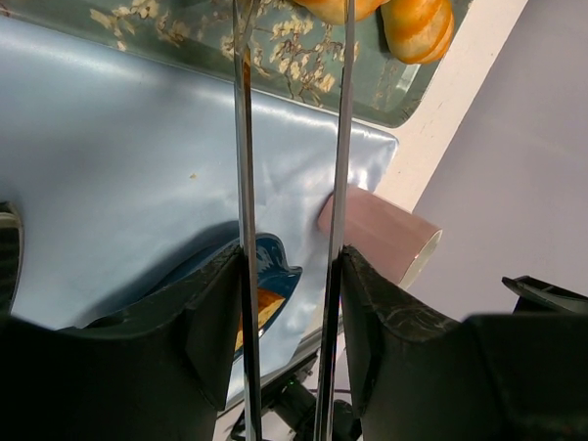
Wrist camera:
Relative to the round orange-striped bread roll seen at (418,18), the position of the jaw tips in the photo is lower.
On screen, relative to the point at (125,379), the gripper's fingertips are higher.
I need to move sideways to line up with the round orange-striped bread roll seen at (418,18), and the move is 9 cm right.
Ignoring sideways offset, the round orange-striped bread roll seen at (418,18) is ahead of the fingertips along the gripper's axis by 21 cm.
